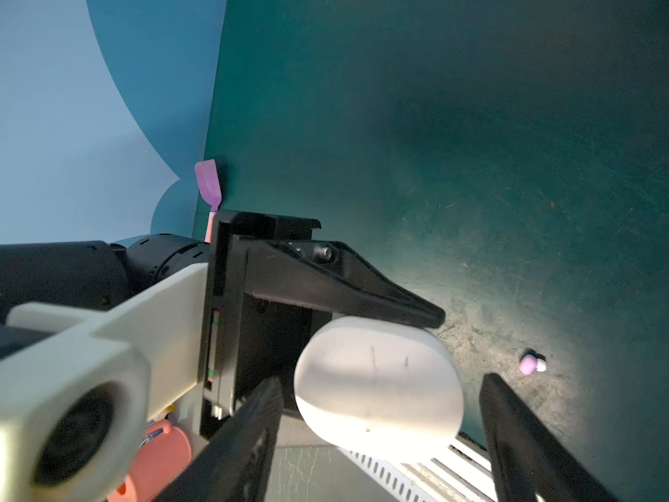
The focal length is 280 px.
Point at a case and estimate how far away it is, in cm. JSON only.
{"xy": [378, 382], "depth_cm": 9.6}
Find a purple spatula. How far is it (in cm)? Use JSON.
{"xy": [208, 184], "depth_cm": 58.1}
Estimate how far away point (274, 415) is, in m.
0.092
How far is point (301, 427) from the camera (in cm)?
11.5
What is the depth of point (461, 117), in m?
0.355
